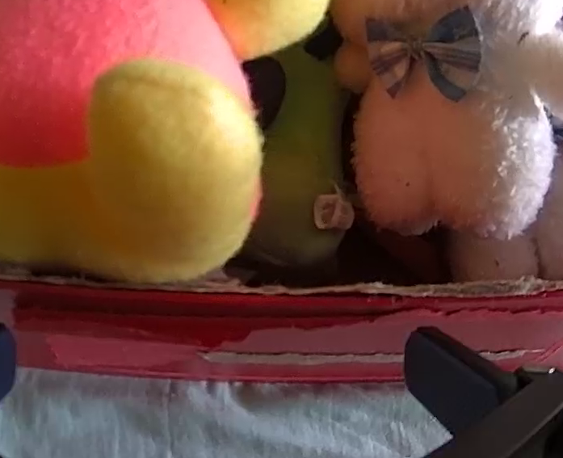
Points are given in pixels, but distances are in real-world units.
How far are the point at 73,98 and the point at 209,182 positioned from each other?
44 millimetres

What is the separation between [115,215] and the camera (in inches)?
4.62

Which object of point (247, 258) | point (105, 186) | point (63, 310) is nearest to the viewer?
point (105, 186)

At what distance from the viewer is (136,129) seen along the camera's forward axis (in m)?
0.101

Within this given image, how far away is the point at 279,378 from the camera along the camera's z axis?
0.245 m

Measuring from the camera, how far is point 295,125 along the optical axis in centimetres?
19.9

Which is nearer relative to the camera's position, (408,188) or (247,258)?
(408,188)

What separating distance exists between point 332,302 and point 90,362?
4.76 inches

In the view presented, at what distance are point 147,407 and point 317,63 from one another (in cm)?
16.0

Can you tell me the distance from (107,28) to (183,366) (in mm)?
137

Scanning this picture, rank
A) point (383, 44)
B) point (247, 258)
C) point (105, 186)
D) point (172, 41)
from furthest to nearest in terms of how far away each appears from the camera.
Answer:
1. point (247, 258)
2. point (383, 44)
3. point (172, 41)
4. point (105, 186)

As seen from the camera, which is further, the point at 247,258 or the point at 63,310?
the point at 247,258

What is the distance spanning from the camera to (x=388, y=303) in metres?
0.148

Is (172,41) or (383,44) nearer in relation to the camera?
(172,41)

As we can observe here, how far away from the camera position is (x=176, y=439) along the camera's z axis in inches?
9.67

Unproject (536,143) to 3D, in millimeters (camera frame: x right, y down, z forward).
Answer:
(74, -23, 161)

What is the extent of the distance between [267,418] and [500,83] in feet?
0.547

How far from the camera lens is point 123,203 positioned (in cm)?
11.2

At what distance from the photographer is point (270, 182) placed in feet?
0.642

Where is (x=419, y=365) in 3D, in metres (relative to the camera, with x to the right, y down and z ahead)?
(0.032, 0.031, 0.133)

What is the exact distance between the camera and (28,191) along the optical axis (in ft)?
0.430

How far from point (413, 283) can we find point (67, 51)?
152mm

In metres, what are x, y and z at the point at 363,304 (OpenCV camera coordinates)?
(0.021, 0.019, 0.148)
